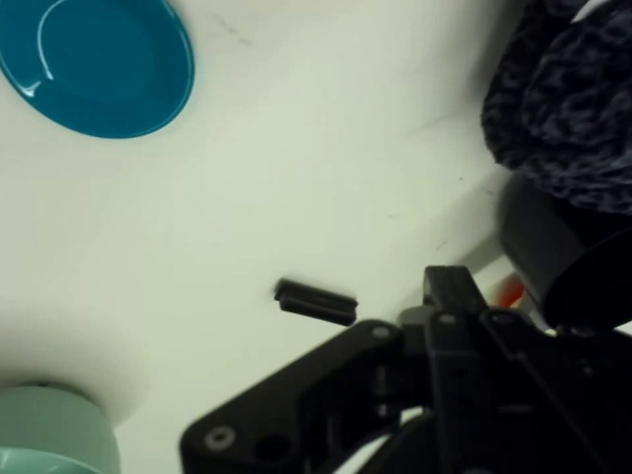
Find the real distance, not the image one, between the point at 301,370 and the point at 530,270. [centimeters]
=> 28.1 cm
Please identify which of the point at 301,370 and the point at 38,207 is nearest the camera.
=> The point at 301,370
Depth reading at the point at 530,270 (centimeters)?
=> 33.8 cm
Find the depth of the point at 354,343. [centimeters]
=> 11.4 cm
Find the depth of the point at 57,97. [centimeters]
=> 28.6 cm
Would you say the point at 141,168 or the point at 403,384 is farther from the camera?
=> The point at 141,168
